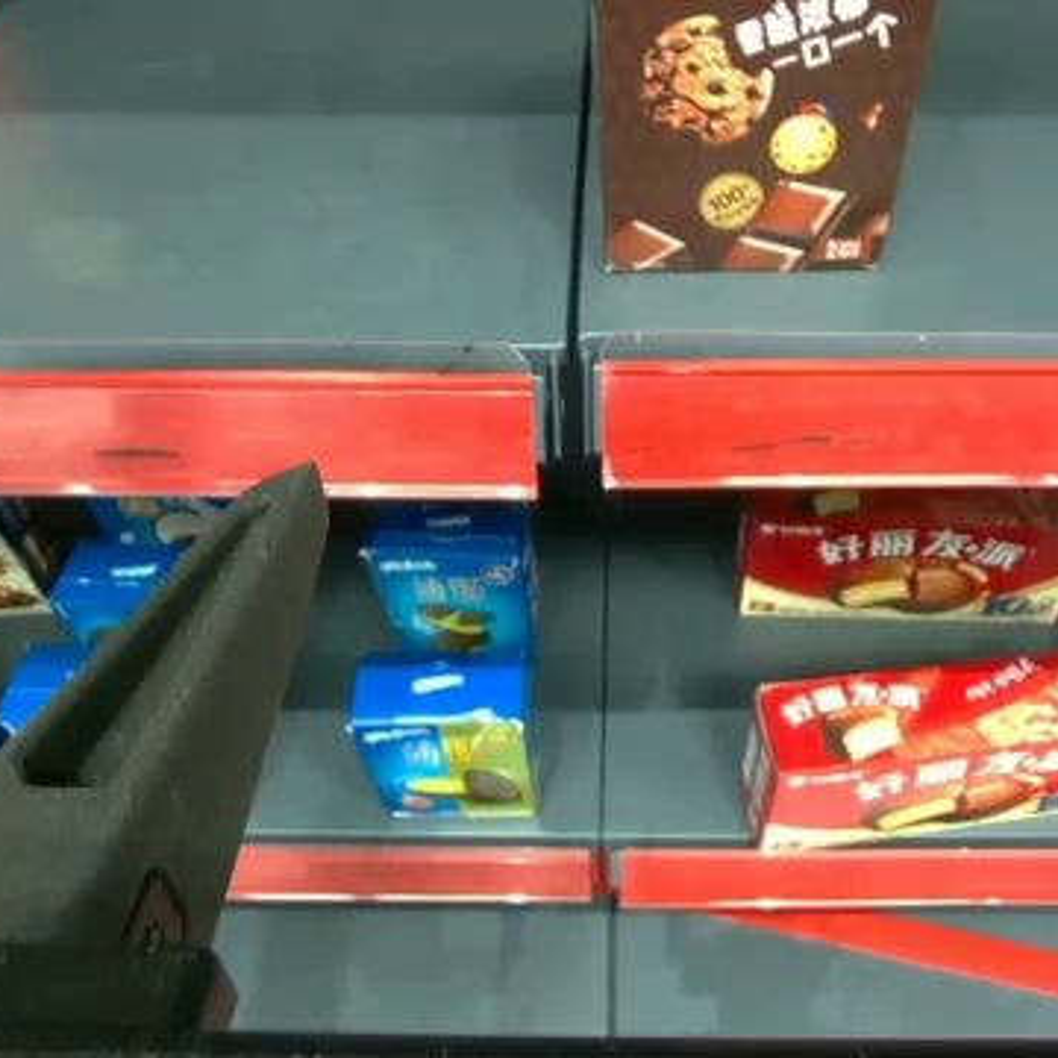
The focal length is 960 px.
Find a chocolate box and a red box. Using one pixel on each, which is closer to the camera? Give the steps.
Chocolate box: pixel (759, 92), depth ≈ 30.6 cm
Red box: pixel (915, 750), depth ≈ 56.5 cm
Compare the depths: 30.6 < 56.5
Answer: chocolate box
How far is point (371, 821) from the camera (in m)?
0.632
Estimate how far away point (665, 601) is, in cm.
75.7
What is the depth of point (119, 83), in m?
0.413
